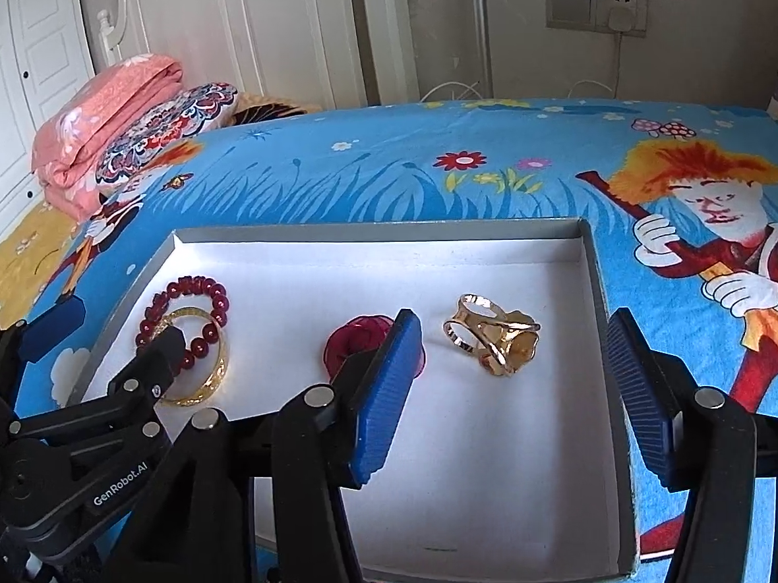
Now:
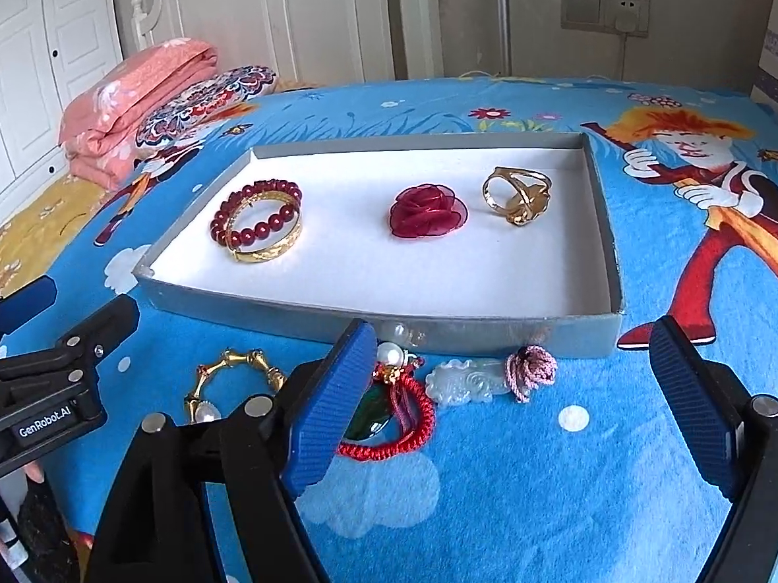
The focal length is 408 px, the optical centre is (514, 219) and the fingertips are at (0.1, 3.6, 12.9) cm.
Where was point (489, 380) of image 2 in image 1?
out of view
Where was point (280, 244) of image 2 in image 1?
[203, 384]
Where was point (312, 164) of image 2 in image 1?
[242, 253]
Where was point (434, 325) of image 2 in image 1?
[387, 576]
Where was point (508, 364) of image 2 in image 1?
out of view
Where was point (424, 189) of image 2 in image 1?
[369, 323]
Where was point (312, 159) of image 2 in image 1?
[241, 247]
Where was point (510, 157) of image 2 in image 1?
[485, 252]
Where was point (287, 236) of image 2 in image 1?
[210, 374]
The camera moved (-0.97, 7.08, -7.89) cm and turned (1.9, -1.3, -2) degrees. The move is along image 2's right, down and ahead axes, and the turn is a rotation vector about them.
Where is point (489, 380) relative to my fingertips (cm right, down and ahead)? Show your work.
In image 1: out of view, so can't triangulate
Depth ≈ 15.7 cm
Right of the camera ≈ -1.0 cm
Down from the camera ≈ 6.6 cm
From the fingertips = (right, down, depth) − fingertips = (-1.0, 6.6, 15.7) − (0.1, 3.6, 12.9) = (-1.1, 3.0, 2.8) cm
If I closed now, would that point be between the fingertips? no
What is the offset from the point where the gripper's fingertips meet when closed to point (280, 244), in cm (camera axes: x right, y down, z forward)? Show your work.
In image 1: (203, 384)
Lens distortion: too large to triangulate
Depth ≈ 23.1 cm
Right of the camera ≈ -15.0 cm
Down from the camera ≈ 1.6 cm
From the fingertips = (right, down, depth) − fingertips = (-15.0, 1.6, 23.1) − (0.1, 3.6, 12.9) = (-15.1, -2.0, 10.2) cm
If I closed now, would that point be between the fingertips? no
